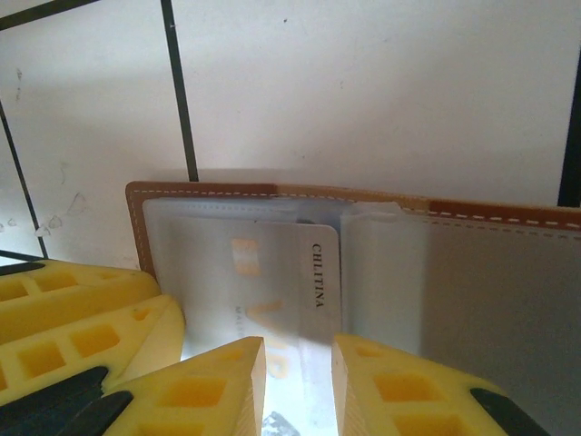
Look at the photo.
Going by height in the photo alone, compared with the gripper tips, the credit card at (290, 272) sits higher.
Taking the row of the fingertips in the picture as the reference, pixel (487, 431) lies below it.
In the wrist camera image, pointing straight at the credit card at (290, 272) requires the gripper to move up.
